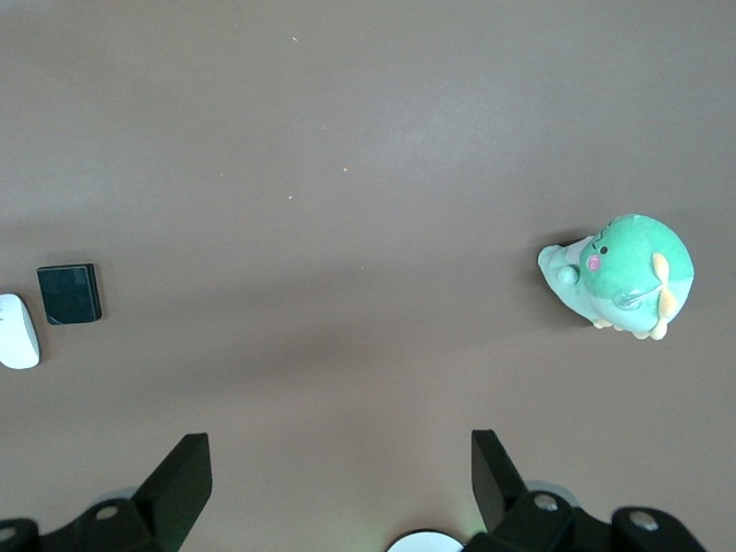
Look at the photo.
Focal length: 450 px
Q1. What's the distance to pixel (421, 521) from the camera position, in cm?
A1. 69.5 cm.

Q2. What depth would a depth sensor at the camera report for pixel (362, 426), in cm?
A2. 66.7 cm.

Q3. Does pixel (74, 132) lie beyond 100 cm of the camera? (yes/no)
A3. No.

Q4. distance camera pixel (478, 69)
Report lengths in cm.
A4. 57.0 cm.

